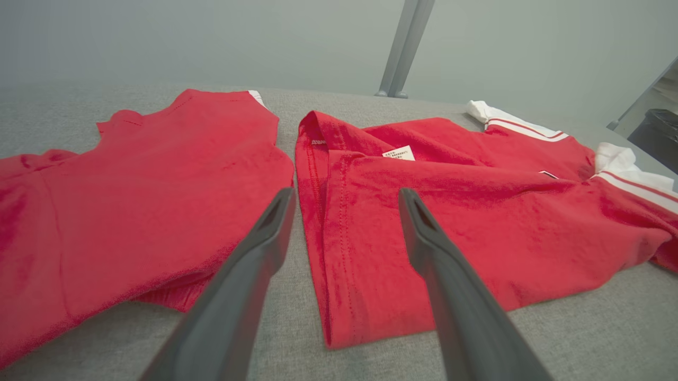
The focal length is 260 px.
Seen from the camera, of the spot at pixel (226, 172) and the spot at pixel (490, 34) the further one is the spot at pixel (490, 34).
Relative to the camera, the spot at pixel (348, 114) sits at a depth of 32.1 centimetres.
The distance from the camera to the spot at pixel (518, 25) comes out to 64.5 centimetres.
